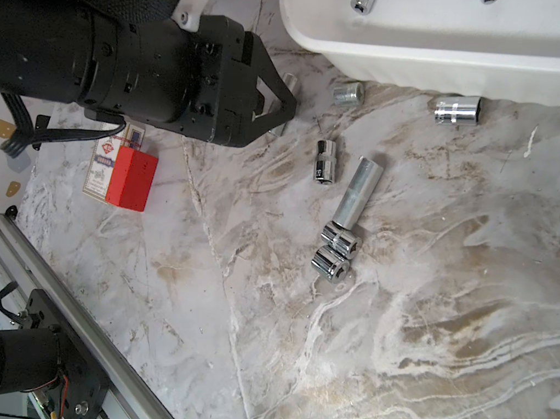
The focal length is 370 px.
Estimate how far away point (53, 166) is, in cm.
52.8
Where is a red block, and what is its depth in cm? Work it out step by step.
Position in the image: (133, 165)
Endpoints: (123, 207), (139, 151)
Apparent size = √((139 - 123)² + (207 - 151)²) = 58 px
Physical size ≈ 5.8 cm
Depth = focal length · physical size / apparent size = 370 · 5.8 / 58 = 37.0 cm
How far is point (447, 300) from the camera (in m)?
0.234
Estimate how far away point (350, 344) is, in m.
0.263
